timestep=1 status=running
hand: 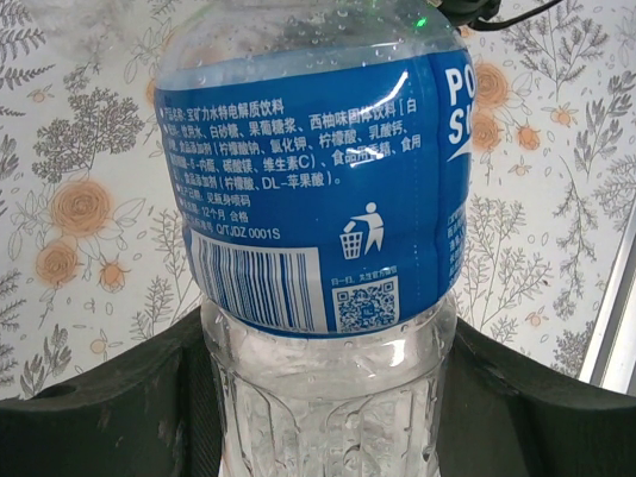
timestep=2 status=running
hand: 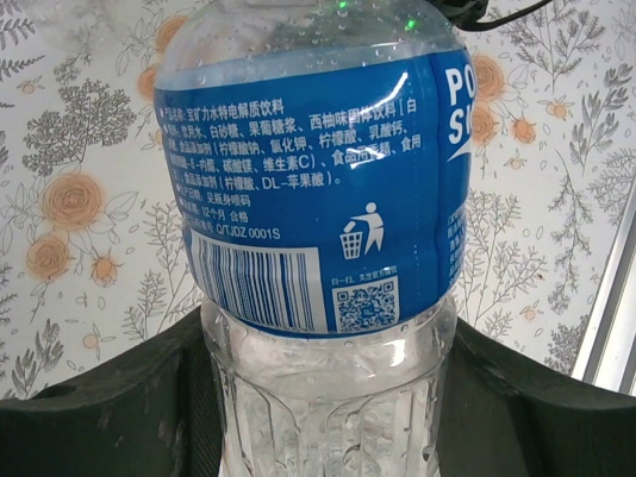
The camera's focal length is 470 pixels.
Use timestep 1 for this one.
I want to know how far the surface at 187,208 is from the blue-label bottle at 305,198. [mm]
About 27 mm
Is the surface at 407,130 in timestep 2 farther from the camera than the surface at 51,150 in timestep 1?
Nope
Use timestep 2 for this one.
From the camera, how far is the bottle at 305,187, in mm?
About 71 mm
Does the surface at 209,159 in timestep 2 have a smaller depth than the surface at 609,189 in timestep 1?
Yep
